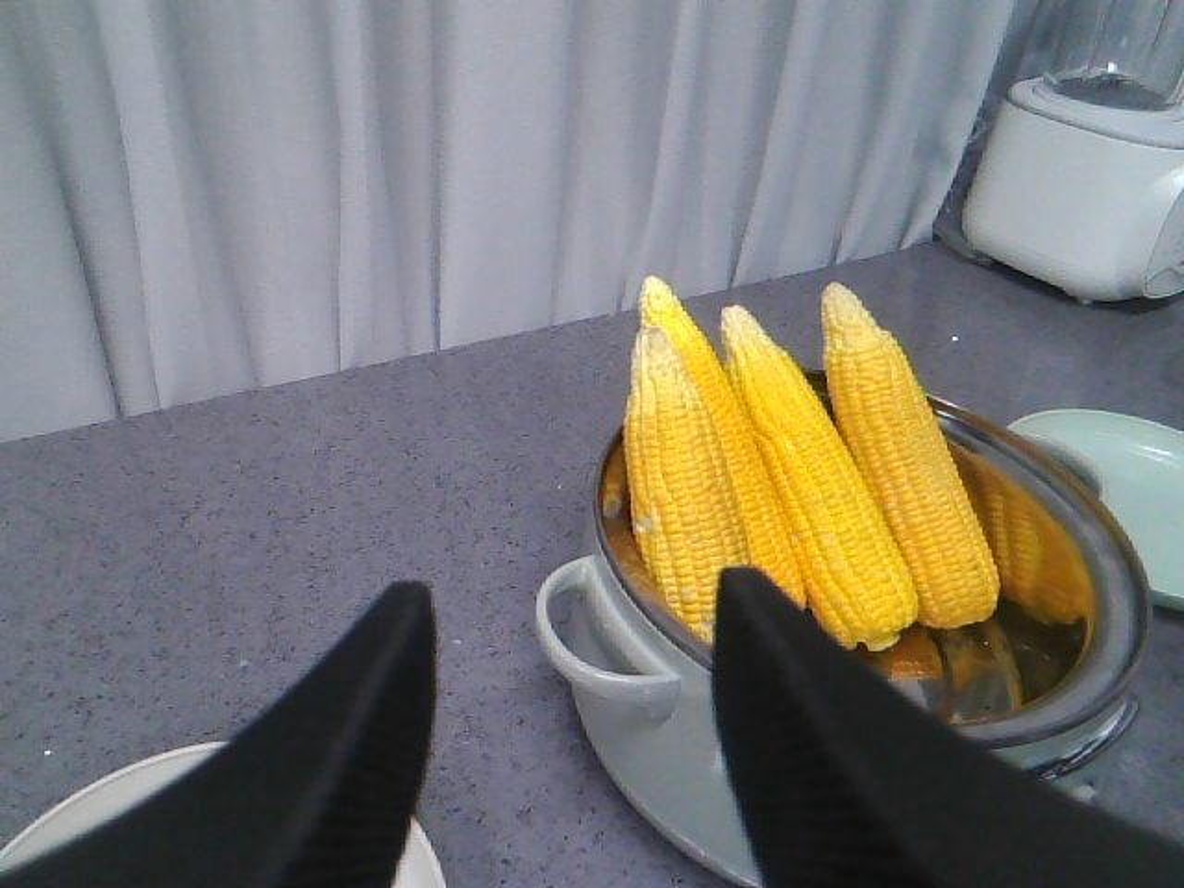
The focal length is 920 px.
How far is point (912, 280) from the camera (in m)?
0.95
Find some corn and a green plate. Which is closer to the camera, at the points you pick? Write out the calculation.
Corn: at (861, 596), depth ≈ 43.9 cm
Green plate: at (1133, 457), depth ≈ 68.5 cm
Compare the depths: 43.9 < 68.5
Answer: corn
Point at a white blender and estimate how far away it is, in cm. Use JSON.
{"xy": [1075, 202], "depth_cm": 86.3}
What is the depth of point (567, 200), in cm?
76.7
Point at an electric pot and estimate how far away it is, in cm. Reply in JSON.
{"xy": [1018, 674], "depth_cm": 43.9}
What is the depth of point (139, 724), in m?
0.46
